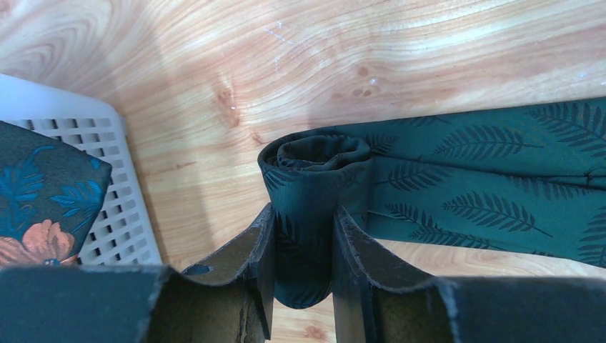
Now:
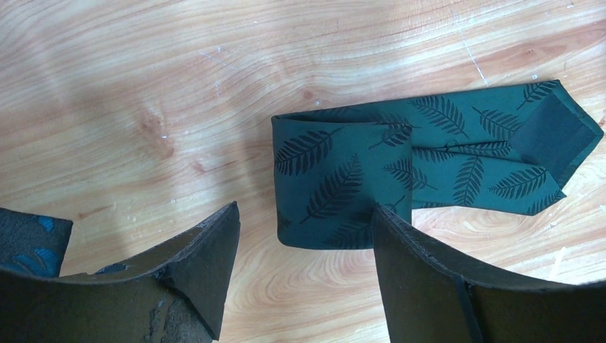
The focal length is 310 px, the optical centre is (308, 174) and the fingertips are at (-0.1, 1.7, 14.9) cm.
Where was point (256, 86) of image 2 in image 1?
[310, 61]
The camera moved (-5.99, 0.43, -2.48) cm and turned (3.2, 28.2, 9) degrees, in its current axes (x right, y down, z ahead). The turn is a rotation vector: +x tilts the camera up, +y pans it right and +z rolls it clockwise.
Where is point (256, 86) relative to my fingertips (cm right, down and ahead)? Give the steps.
Same point in image 1: (310, 61)
Lens distortion: small
Corrected for the turn = (310, 61) rotated by (-3.2, -28.2, -9) degrees = (127, 80)
Shift in x = 127 - 256 = -129 px
Pixels from centre = 127 - 308 = -181 px
Depth = (focal length * move right - pixels from centre * move ahead) / shift = (310 * (-5.99) - (-181) * (-2.48)) / (-129) = (-1856.9 - 448.88) / (-129) = -2305.78 / (-129) = 17.9 cm
Right of the camera = (x - centre x) * depth / focal length = (256 - 308) * 17.9 / 310 = -3.0 cm
Down from the camera = (y - centre y) * depth / focal length = (86 - 174) * 17.9 / 310 = -5.1 cm
From the fingertips = (right, down, depth) - fingertips = (-3.0, -5.1, 17.9) - (-0.1, 1.7, 14.9) = (-2.9, -6.8, 3.0) cm
Would the fingertips close on that exact spot? no
